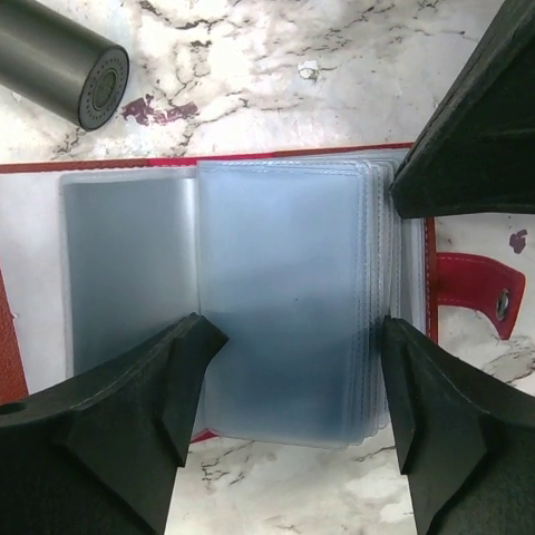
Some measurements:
If the wrist camera were aimed at the red strap at x=478, y=283, which way should it pan to aim at the dark cylinder at x=35, y=50, right or left?
(A) right (B) left
(B) left
Scanning the image column by column from left to right, which do you reach first, the dark cylinder at x=35, y=50 or the red strap at x=478, y=283?
(A) the red strap (B) the dark cylinder
(B) the dark cylinder
